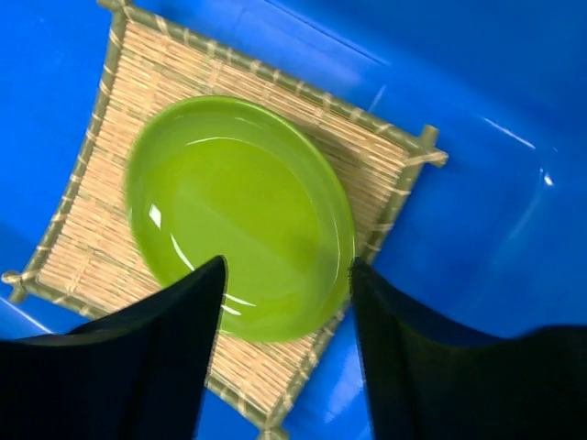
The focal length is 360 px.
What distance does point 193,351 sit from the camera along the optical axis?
0.11 m

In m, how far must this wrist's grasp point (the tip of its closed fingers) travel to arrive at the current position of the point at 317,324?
0.08

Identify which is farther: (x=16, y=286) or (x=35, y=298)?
(x=35, y=298)

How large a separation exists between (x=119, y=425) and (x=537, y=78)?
0.698 ft

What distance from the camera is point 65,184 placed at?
0.26 meters

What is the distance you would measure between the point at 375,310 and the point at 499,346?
6.8 centimetres

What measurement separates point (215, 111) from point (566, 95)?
18.2 centimetres

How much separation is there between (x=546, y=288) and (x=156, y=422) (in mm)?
186

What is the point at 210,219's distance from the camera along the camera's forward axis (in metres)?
0.23

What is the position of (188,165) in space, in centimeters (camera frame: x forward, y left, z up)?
(22.5, 7.1, 3.3)

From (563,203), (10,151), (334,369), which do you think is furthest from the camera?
(10,151)

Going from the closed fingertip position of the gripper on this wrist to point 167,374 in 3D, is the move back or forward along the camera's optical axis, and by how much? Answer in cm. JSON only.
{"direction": "back", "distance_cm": 5.8}

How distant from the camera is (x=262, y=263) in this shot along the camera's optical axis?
22.5 centimetres

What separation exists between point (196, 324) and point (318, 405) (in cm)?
16.8

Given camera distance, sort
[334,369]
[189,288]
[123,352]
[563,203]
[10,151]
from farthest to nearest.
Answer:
[10,151] → [334,369] → [563,203] → [189,288] → [123,352]

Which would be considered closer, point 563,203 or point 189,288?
point 189,288

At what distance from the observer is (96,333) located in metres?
0.07

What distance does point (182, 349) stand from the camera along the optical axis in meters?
0.10

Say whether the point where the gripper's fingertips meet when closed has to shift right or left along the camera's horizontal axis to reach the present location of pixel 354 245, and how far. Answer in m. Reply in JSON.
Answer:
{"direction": "right", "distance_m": 0.036}

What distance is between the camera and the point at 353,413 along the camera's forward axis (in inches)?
9.59

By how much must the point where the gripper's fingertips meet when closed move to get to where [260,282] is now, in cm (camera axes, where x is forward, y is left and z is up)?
(7.7, 2.0, -2.2)

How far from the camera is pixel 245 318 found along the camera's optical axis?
22.9 centimetres

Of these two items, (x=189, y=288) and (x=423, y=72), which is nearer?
(x=189, y=288)

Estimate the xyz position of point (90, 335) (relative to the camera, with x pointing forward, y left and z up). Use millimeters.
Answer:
(69, 41, -23)

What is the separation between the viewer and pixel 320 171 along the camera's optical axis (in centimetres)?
20.2

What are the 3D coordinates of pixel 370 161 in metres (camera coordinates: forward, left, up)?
(0.210, -0.040, 0.032)

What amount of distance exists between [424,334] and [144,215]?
8.17 inches
